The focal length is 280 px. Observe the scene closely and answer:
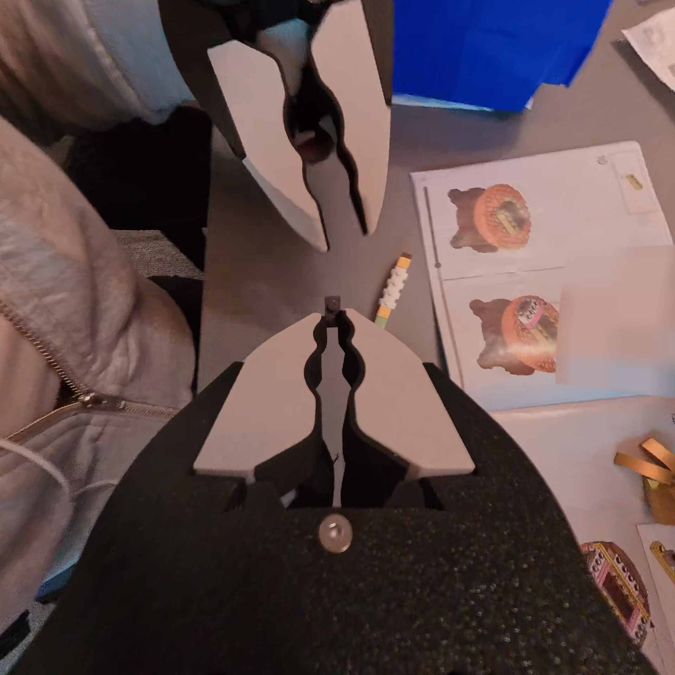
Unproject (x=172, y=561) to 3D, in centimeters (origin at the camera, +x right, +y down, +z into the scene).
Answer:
(-2.7, 3.6, 4.6)

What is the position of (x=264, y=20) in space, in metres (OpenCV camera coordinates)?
(-0.032, -0.139, 0.124)

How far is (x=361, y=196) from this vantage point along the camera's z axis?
0.138 metres

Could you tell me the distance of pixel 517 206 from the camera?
22.3 cm

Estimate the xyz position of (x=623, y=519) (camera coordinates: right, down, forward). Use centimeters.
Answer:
(17.5, 11.1, 17.3)

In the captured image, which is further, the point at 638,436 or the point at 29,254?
the point at 638,436

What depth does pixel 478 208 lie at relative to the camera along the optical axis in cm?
22.6

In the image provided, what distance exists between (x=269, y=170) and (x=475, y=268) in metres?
0.162

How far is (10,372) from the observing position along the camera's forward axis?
5.20 inches

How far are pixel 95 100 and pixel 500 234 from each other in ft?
1.067

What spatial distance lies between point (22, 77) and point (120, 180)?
3.11 inches

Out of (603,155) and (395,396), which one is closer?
(395,396)

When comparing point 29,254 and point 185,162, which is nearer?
point 29,254

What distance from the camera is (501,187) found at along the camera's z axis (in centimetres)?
22.7

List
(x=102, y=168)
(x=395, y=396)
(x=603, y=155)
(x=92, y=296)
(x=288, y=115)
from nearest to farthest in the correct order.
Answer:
(x=395, y=396)
(x=288, y=115)
(x=92, y=296)
(x=603, y=155)
(x=102, y=168)

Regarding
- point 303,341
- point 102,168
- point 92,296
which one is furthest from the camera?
point 102,168

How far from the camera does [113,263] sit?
19.9 cm

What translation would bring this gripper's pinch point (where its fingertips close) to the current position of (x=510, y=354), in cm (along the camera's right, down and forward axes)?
(12.0, 2.2, 5.1)

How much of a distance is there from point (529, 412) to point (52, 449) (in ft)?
0.915

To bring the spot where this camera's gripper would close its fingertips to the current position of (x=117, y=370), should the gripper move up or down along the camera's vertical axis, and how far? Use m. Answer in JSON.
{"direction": "down", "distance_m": 0.032}

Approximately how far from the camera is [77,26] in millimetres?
171

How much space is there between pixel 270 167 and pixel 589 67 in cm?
31.2

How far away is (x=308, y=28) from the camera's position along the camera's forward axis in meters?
0.133

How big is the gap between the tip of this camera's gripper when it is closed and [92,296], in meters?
0.150

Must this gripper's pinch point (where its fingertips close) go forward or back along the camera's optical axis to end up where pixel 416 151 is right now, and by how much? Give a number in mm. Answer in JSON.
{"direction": "forward", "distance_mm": 98}

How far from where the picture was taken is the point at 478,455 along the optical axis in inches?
2.59

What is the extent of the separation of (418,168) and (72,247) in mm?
247
